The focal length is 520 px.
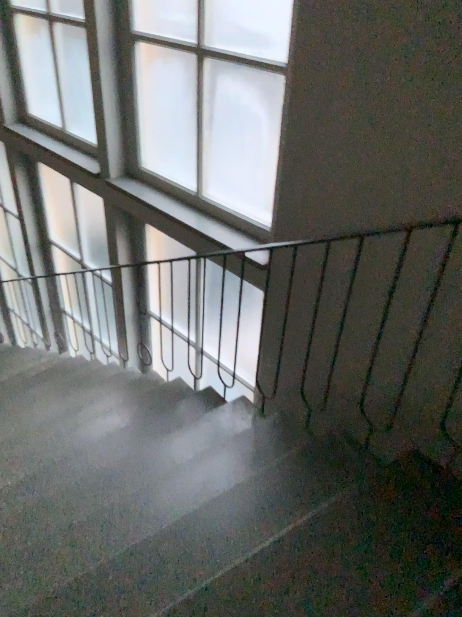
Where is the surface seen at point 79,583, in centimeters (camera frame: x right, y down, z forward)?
(-44, 82, 151)

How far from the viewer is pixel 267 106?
8.48 ft

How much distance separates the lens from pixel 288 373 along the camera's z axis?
2578 mm

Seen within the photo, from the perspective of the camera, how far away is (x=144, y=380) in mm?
3564

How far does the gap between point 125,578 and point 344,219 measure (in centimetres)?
157

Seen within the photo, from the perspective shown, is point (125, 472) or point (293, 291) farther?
point (293, 291)

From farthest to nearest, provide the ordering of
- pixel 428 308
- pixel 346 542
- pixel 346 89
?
1. pixel 346 89
2. pixel 428 308
3. pixel 346 542

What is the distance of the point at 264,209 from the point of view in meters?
2.84

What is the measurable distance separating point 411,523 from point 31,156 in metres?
4.08

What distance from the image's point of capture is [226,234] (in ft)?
9.91

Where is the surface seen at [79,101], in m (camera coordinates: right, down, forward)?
(-1.16, -1.55, 3.98)

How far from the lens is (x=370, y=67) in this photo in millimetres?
1871

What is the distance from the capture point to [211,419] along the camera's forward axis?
2520mm

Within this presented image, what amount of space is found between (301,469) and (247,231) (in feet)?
4.98

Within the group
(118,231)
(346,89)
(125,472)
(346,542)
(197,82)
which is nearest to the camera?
(346,542)

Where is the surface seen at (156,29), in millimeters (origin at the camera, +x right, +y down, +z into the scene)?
(-417, -1544, 2920)

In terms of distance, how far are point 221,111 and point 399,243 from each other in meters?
1.31

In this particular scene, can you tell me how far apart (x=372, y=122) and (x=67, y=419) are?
2.32m

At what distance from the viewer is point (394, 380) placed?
2.35 meters

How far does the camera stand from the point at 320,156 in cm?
218

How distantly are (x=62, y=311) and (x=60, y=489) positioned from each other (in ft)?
9.05

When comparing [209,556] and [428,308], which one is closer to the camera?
[209,556]

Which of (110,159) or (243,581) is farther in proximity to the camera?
(110,159)
